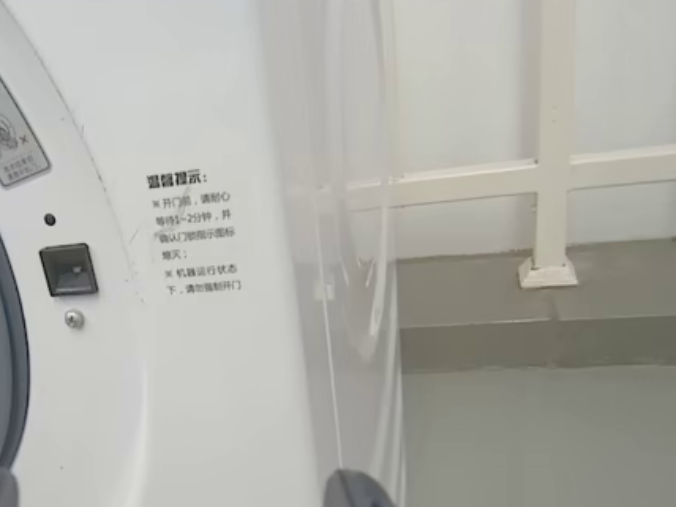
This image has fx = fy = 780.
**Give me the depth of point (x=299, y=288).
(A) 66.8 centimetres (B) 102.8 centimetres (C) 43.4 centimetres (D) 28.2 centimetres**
D

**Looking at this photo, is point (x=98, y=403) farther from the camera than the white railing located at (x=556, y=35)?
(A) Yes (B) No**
B

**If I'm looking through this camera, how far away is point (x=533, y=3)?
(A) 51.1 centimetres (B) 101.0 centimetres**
B

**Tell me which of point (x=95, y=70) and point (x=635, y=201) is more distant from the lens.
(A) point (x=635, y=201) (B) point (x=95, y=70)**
A

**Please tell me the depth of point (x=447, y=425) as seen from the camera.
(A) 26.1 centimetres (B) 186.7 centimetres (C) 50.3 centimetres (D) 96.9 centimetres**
D

